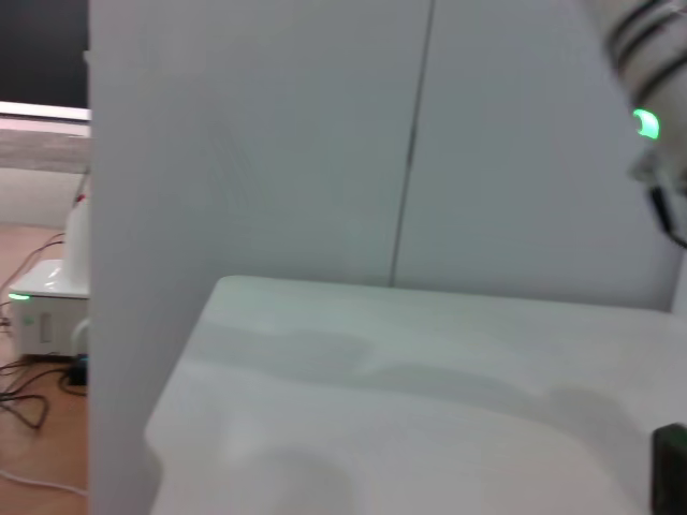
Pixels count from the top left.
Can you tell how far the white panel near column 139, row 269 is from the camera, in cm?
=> ~82.7 centimetres
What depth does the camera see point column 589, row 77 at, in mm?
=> ~795 millimetres
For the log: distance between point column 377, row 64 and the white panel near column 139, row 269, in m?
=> ~0.390 metres
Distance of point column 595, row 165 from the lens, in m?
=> ~0.828 metres
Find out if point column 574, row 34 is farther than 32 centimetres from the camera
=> yes
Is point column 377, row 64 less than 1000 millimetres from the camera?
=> yes
